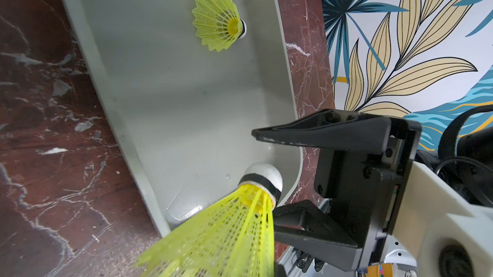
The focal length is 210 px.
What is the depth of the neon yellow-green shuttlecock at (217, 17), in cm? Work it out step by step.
Real size ≈ 6.0 cm
Opposite edges: (196, 28), (237, 9)
Size in pixels = √((237 − 196)² + (28 − 9)²) = 45 px
Distance = focal length × real size / size in pixels = 210 × 6.0 / 45 = 28.0 cm
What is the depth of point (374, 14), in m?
0.579
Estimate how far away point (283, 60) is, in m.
0.334
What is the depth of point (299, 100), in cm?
49.0
